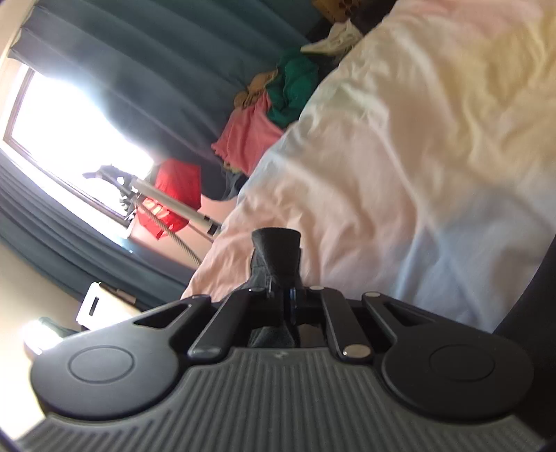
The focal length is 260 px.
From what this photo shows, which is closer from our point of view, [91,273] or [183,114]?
[183,114]

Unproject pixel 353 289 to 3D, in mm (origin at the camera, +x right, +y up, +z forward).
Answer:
(71, -74, 252)

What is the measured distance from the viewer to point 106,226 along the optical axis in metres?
1.55

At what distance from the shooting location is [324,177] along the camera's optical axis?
0.37 meters

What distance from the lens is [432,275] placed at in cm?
18.7

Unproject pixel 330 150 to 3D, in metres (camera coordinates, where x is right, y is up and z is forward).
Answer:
(0.072, 0.103, 0.388)

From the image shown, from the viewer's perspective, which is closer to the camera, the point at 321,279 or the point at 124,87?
the point at 321,279

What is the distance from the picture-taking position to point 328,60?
0.99 m

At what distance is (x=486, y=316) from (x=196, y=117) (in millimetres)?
1557

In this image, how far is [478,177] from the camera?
0.608 ft

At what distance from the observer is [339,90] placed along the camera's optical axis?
0.45m

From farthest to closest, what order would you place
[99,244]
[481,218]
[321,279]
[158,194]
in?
[99,244]
[158,194]
[321,279]
[481,218]

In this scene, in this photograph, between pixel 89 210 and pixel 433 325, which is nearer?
pixel 433 325

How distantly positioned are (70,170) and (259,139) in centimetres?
144.4

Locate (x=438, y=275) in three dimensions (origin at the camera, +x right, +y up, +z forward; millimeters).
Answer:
(127, -47, 183)

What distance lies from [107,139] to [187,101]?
62.2cm

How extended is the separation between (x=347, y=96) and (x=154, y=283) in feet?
5.90

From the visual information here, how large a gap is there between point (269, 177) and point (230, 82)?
1.19 m

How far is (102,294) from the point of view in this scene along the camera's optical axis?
1.20 m

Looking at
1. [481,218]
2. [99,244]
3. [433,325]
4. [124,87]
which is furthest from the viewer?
[99,244]

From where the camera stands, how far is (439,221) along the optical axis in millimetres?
190

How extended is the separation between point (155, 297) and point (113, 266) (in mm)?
396

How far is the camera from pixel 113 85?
3.709 feet
